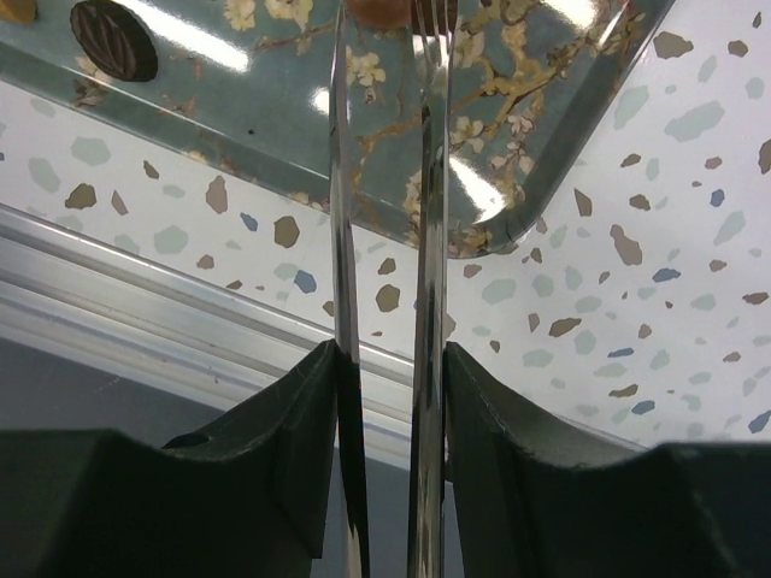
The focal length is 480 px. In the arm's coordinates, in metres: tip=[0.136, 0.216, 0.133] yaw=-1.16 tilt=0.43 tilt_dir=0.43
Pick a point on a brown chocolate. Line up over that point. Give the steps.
Brown chocolate: at (111, 35)
Spot straight below the gripper: (394, 241)
Error right in the image ≈ -0.121 m
Error up in the image ≈ 0.094 m
Image right, in the arm's axes = (cos(yaw), sin(yaw)) = (cos(-1.16), sin(-1.16)) = (0.399, -0.917)
Image up, in the arm's axes = (-sin(yaw), cos(yaw)) = (0.917, 0.399)
Move = error right × image right + error up × image up = -0.121 × (0.399, -0.917) + 0.094 × (0.917, 0.399) = (0.038, 0.148) m
Target = tip + move = (0.136, 0.216) + (0.038, 0.148) = (0.174, 0.364) m
Length of the move = √(0.038² + 0.148²) = 0.153 m
Lined up already (within 0.02 m)? 0.153 ≥ 0.02, so no
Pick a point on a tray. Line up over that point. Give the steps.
Tray: at (236, 96)
Spot straight below the gripper: (394, 241)
Error right in the image ≈ -0.076 m
Error up in the image ≈ 0.069 m
Image right, in the arm's axes = (cos(yaw), sin(yaw)) = (cos(-1.16), sin(-1.16)) = (0.399, -0.917)
Image up, in the arm's axes = (-sin(yaw), cos(yaw)) = (0.917, 0.399)
Move = error right × image right + error up × image up = -0.076 × (0.399, -0.917) + 0.069 × (0.917, 0.399) = (0.033, 0.097) m
Target = tip + move = (0.136, 0.216) + (0.033, 0.097) = (0.169, 0.313) m
Length of the move = √(0.033² + 0.097²) = 0.102 m
Lined up already (within 0.02 m)? 0.102 ≥ 0.02, so no
